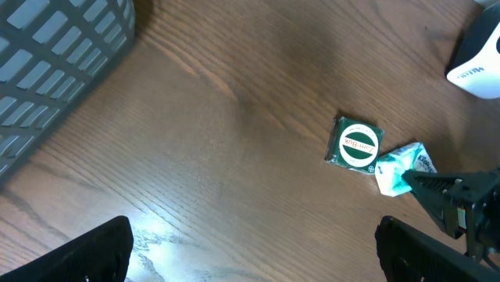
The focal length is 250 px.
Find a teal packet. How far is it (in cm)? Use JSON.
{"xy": [410, 157], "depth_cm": 33.7}
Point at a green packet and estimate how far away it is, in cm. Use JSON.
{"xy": [356, 137], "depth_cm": 33.2}
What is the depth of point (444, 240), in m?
0.368
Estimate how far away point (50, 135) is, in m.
0.303
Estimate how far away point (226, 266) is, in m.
0.321
